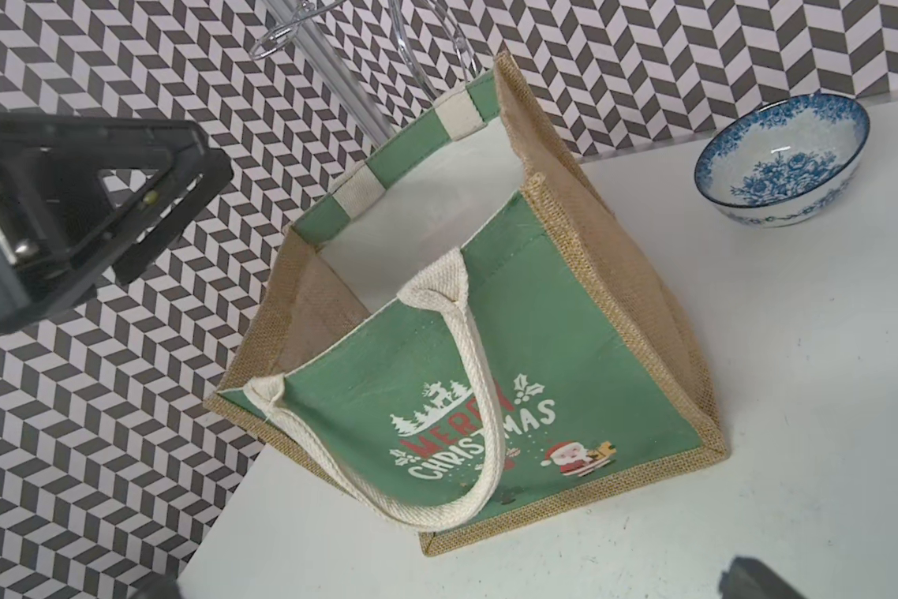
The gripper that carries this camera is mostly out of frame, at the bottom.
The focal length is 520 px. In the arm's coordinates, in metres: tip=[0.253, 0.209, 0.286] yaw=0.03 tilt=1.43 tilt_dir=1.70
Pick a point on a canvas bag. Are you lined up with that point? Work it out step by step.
Canvas bag: at (568, 376)
Spot straight below the gripper: below the picture
Offset right in the picture ≈ 0.001 m
Offset up in the picture ≈ 0.180 m
Picture right, in the arm's axes = (cos(yaw), sin(yaw)) = (cos(0.03), sin(0.03)) = (1.000, 0.030)
Picture up, in the arm's axes = (-sin(yaw), cos(yaw)) = (-0.030, 1.000)
Move = offset right × picture right + offset up × picture up = 0.001 × (1.000, 0.030) + 0.180 × (-0.030, 1.000) = (-0.004, 0.180) m
Goal = tip + move = (0.253, 0.209) + (-0.004, 0.180) = (0.249, 0.389) m
Distance to move = √((-0.004)² + 0.180²) = 0.180 m
Lined up (within 0.02 m)? 0.180 ≥ 0.02, so no
